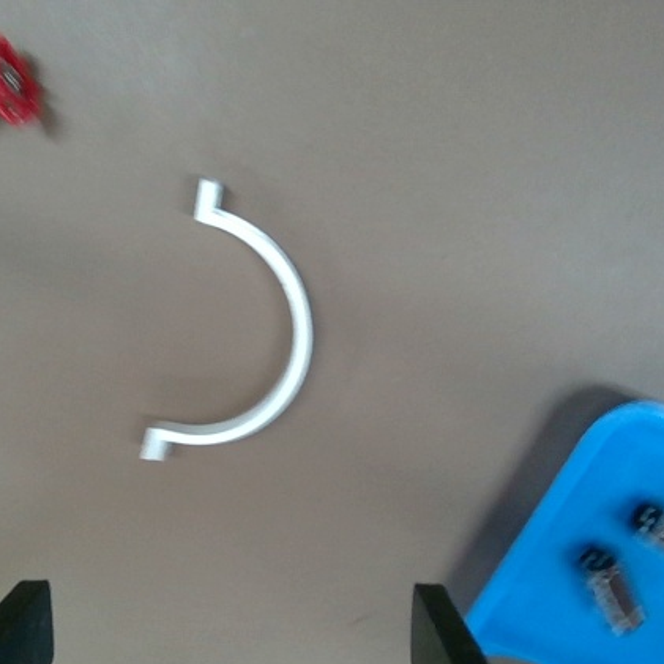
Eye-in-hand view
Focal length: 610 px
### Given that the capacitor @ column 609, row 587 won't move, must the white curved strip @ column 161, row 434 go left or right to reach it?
Right.

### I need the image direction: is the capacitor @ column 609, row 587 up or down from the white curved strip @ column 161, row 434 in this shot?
Down.

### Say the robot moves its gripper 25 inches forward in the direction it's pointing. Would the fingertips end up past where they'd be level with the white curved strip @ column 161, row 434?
Yep.

